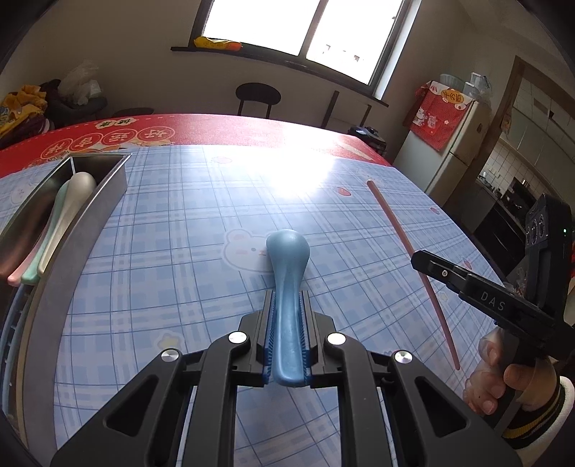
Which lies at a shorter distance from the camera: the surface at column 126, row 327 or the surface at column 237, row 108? surface at column 126, row 327
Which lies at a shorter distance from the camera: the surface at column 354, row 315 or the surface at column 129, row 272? surface at column 129, row 272
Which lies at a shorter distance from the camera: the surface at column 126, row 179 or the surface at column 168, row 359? surface at column 168, row 359
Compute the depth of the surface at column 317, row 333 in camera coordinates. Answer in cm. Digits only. 8.8
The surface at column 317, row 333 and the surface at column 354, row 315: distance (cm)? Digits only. 9.2
